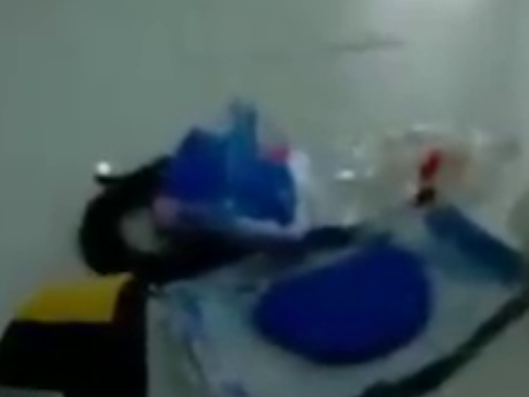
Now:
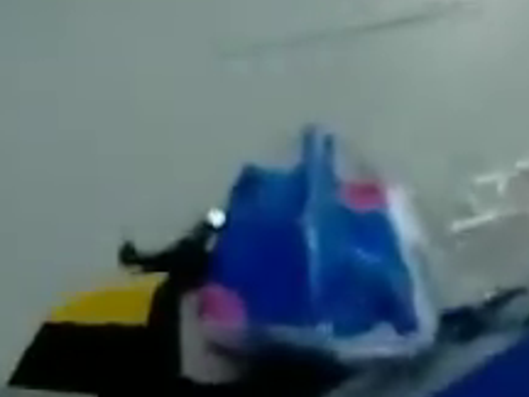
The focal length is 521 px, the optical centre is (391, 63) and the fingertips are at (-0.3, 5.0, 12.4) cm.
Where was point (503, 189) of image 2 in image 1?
[371, 146]
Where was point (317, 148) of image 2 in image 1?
[242, 115]
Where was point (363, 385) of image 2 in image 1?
[253, 263]
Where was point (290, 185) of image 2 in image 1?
[222, 140]
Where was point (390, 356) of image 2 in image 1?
[271, 238]
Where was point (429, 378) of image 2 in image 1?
[302, 265]
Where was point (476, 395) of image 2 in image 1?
[335, 280]
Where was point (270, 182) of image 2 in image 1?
[209, 139]
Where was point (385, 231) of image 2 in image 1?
[284, 171]
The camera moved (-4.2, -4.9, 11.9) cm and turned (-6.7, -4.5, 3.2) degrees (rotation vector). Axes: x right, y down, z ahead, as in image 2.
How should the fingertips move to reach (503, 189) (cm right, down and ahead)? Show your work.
Match in image 1: (371, 146)
Lens distortion: small
With the camera's turn undone = (371, 146) rotated by (6.7, 4.5, -3.2) degrees = (415, 84)
Disparity in y = 84 - 189 = -105 px
Pixels from centre = 84 - 63 = 21 px
Depth = (focal length * move down - pixels from centre * move ahead) / disparity = (521 * (-4.9) - 21 * 11.9) / (-105) = (-2552.9 - 249.9) / (-105) = -2802.8 / (-105) = 26.7 cm
Right of the camera ~ 6.0 cm
Down from the camera ~ 6.7 cm
Offset = (right, down, depth) - fingertips = (6.0, 6.7, 26.7) - (-0.3, 5.0, 12.4) = (6.3, 1.7, 14.3) cm
Between the fingers? no
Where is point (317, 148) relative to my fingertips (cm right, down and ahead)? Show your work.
Match in image 1: (242, 115)
Lens distortion: small
With the camera's turn undone = (242, 115) rotated by (6.7, 4.5, -3.2) degrees = (287, 60)
Disparity in y = 60 - 148 = -88 px
Pixels from centre = 60 - 63 = -3 px
Depth = (focal length * move down - pixels from centre * move ahead) / disparity = (521 * (-4.9) - (-3) * 11.9) / (-88) = (-2552.9 - (-35.7)) / (-88) = -2517.2 / (-88) = 28.6 cm
Right of the camera = (x - centre x) * depth / focal length = (317 - 391) * 28.6 / 521 = -4.1 cm
Down from the camera = (y - centre y) * depth / focal length = (148 - 63) * 28.6 / 521 = 4.7 cm
Offset = (right, down, depth) - fingertips = (-4.1, 4.7, 28.6) - (-0.3, 5.0, 12.4) = (-3.8, -0.3, 16.2) cm
Between the fingers? no
